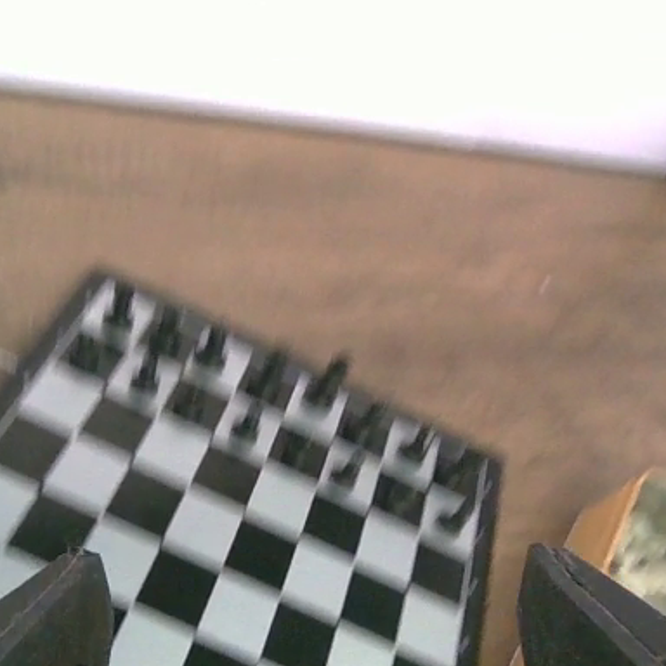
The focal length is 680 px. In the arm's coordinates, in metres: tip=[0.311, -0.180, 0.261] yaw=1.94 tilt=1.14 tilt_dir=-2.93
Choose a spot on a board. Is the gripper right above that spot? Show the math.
Board: at (219, 531)
Spot straight below the gripper: below the picture
Offset right in the picture ~ 0.030 m
Offset up in the picture ~ 0.107 m
Picture right, in the arm's axes = (cos(yaw), sin(yaw)) = (cos(1.94), sin(1.94)) = (-0.361, 0.933)
Picture up, in the arm's axes = (-sin(yaw), cos(yaw)) = (-0.933, -0.361)
Move = offset right * picture right + offset up * picture up = 0.030 * (-0.361, 0.933) + 0.107 * (-0.933, -0.361) = (-0.111, -0.011) m
Target = tip + move = (0.311, -0.180) + (-0.111, -0.011) = (0.200, -0.191) m
Distance to move = sqrt((-0.111)**2 + (-0.011)**2) = 0.112 m
Lined up (within 0.02 m)? 0.112 >= 0.02, so no
